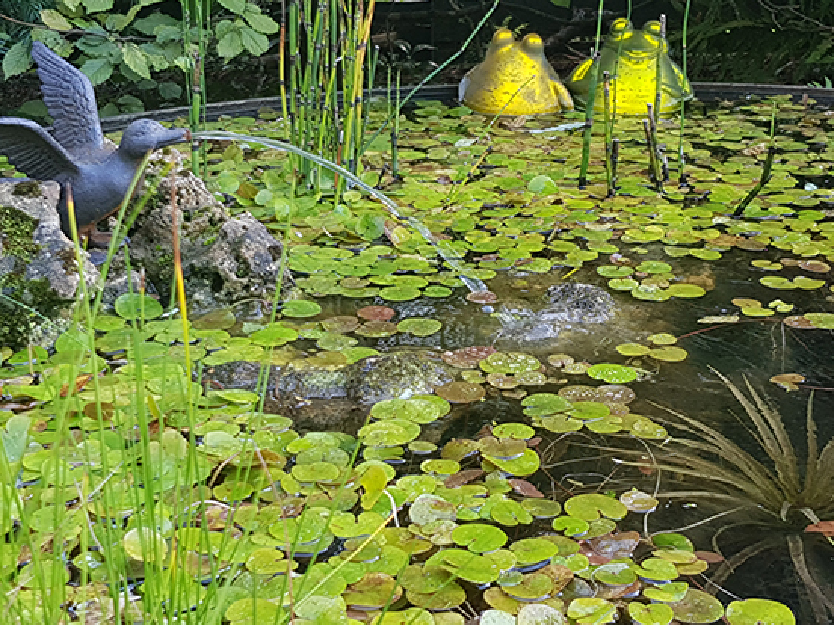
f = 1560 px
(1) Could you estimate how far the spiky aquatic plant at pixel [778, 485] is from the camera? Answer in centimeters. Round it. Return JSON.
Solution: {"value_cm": 136}
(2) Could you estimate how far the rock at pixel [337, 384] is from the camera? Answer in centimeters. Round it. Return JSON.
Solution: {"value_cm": 151}
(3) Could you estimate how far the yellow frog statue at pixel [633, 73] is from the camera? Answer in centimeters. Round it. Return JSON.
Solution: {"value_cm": 245}
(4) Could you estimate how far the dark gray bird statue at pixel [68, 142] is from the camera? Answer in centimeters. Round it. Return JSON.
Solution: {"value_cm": 167}
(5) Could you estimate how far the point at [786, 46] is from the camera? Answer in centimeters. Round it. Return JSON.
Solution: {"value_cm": 314}
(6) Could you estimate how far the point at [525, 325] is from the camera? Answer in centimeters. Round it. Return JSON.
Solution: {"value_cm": 162}
